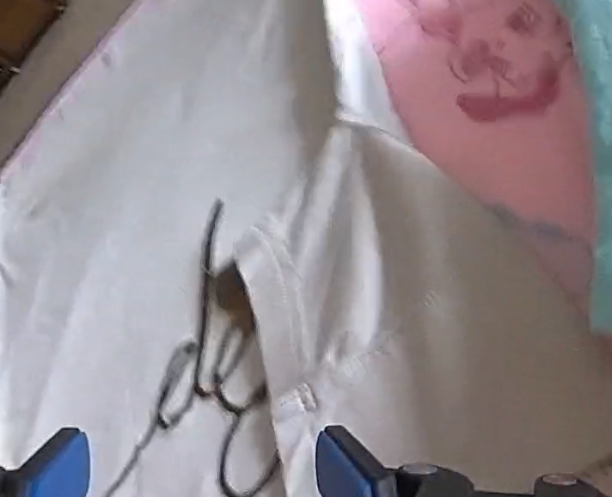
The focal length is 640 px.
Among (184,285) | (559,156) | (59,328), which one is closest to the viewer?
(559,156)

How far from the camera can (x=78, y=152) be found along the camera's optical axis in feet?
1.62

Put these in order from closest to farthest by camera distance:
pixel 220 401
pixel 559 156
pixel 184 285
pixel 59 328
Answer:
pixel 559 156, pixel 220 401, pixel 184 285, pixel 59 328

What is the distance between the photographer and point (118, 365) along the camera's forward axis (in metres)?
0.33

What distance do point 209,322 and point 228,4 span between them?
0.766 feet

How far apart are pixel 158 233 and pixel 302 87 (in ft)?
0.39

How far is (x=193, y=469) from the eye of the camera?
0.26 metres

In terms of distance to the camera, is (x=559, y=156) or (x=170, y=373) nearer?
(x=559, y=156)

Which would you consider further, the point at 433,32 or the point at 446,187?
the point at 433,32

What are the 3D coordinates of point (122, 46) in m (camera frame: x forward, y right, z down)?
(0.514, -0.152, -0.176)

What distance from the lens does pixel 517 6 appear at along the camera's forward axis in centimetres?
24.3

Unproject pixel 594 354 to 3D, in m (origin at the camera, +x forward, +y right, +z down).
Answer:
(0.172, 0.085, 0.029)

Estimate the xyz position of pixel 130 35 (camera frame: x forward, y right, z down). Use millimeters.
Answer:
(510, -144, -183)

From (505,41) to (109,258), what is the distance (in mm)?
268

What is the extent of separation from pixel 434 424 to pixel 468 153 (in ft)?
0.33

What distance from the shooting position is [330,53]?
0.31 m

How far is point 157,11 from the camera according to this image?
0.49 meters

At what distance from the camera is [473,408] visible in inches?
7.63

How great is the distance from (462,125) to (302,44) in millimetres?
124

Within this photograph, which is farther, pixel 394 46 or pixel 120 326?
pixel 120 326

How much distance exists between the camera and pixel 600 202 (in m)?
0.15

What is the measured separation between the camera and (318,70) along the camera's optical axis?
0.31m

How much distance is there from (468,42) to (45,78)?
199.2 centimetres
